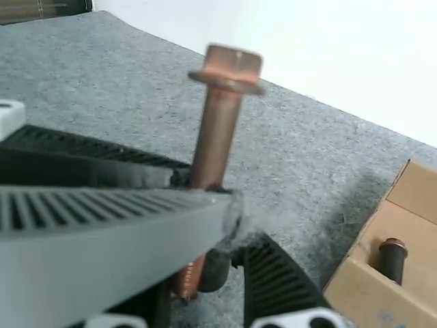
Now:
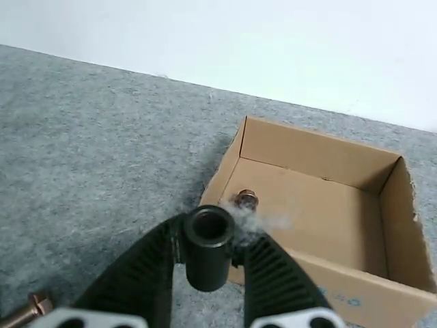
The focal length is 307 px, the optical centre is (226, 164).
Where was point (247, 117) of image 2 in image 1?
[410, 161]
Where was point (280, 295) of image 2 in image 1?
on the gripper
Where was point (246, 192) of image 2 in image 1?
[395, 241]
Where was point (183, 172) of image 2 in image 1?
[323, 199]
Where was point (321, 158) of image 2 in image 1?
out of view
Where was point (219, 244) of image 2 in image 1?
moved
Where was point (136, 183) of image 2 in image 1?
[277, 197]
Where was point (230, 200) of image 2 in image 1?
[372, 244]
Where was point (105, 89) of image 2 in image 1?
[256, 99]
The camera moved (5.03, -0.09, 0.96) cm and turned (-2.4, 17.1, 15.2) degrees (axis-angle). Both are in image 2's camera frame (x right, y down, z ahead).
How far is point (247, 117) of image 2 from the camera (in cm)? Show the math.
In image 1: (410, 161)
Lens distortion: small
Without the rotation = (410, 161) rotated by (2.4, -17.1, -15.2) degrees = (295, 118)
Disparity in x = 295 - 247 = 48 px
Pixels from centre = 295 - 226 = 69 px
Depth = (focal length * move right - pixels from centre * move ahead) / disparity = (307 * 5.03 - 69 * 0.96) / 48 = (1544.21 - 66.24) / 48 = 1477.97 / 48 = 30.8 cm
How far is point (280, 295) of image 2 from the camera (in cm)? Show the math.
In image 1: it moves with the camera, so can't triangulate
Depth by eye: about 8.5 cm
